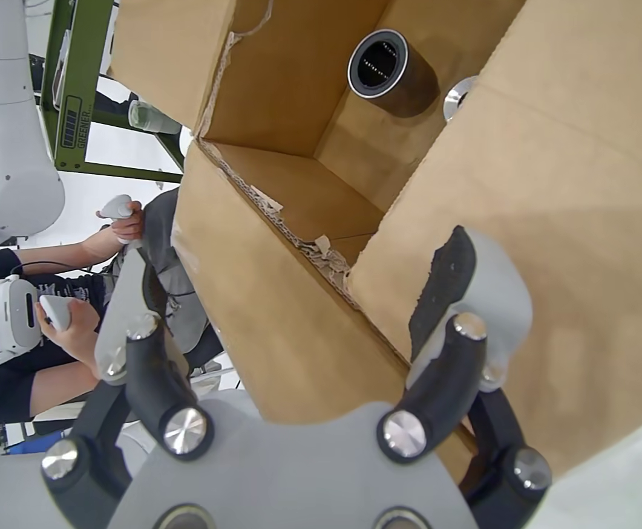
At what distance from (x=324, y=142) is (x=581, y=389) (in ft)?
1.014

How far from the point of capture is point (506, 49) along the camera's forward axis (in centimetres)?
8.8

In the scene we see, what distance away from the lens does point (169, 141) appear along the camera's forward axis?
0.820 metres

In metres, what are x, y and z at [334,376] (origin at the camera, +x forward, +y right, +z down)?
(0.166, 0.006, 0.062)

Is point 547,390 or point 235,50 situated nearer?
point 547,390

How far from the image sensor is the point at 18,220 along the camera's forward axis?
12.55 inches

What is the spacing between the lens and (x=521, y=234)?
0.097 meters

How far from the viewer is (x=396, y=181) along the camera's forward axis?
0.283 meters

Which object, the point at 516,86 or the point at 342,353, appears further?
the point at 342,353

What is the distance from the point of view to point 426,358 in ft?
0.255

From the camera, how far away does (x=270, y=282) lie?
0.614 feet

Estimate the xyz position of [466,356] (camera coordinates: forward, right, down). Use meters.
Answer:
(0.071, 0.034, 0.022)

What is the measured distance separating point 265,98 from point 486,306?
0.248 m

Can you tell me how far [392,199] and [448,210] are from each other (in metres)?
0.187

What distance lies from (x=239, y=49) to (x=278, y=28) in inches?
1.48

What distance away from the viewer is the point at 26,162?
29.7 cm

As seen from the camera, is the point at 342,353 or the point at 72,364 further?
the point at 72,364
